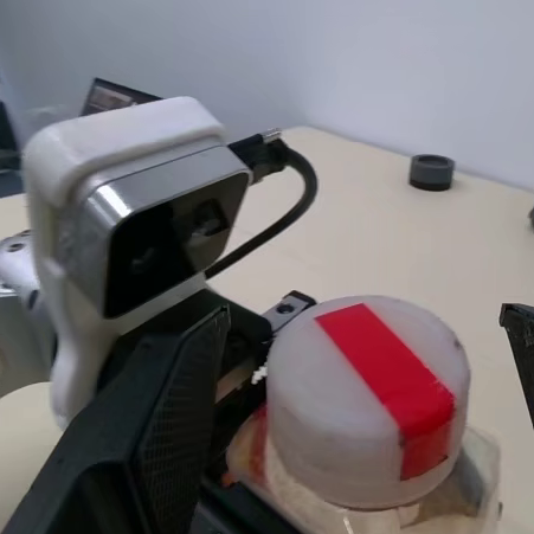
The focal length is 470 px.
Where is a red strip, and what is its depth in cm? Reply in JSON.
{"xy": [420, 404], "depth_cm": 8.4}
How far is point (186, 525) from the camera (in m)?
0.075
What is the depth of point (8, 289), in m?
0.177
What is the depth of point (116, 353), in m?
0.137
